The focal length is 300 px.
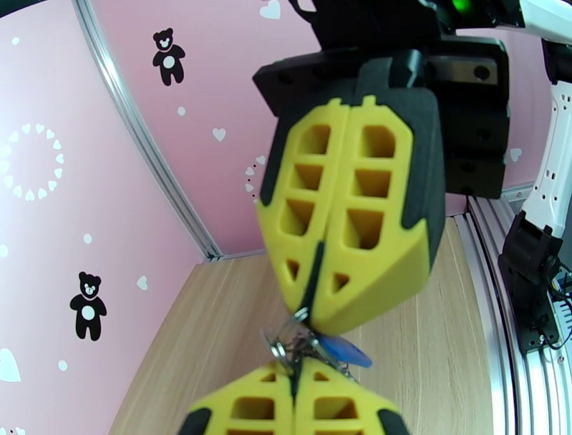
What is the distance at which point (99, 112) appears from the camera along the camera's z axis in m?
0.630

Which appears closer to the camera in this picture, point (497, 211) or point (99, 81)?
point (497, 211)

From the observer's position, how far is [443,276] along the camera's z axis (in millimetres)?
459

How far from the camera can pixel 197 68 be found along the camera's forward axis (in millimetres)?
610

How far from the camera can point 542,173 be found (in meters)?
0.262

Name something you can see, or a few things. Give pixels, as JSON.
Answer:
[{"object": "blue-headed key", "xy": [347, 351]}, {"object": "keyring", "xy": [282, 347]}]

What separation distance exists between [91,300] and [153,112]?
1.615 ft

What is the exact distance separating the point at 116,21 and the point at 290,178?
84.1cm

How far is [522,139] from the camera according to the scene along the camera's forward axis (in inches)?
18.91

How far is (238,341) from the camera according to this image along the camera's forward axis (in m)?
0.538

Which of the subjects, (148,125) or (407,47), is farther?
(148,125)

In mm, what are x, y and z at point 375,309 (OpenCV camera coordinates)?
(24, 25, 76)

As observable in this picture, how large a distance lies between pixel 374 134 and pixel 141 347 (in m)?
0.723

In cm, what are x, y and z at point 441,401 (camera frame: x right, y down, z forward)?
(19.9, 23.6, 28.9)

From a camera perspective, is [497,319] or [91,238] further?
[91,238]

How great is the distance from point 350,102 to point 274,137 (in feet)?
0.092

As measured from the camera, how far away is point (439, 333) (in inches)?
14.89

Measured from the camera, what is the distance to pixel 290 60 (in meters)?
0.112
